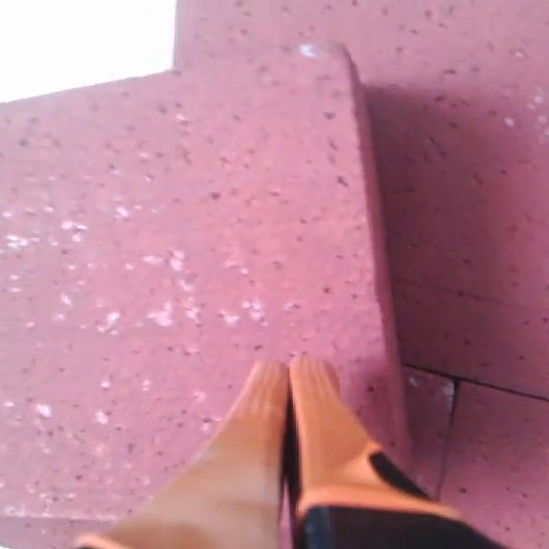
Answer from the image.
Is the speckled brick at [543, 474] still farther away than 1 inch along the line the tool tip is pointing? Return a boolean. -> True
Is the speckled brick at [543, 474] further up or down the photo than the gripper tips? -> Down
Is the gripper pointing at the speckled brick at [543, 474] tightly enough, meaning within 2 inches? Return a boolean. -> False
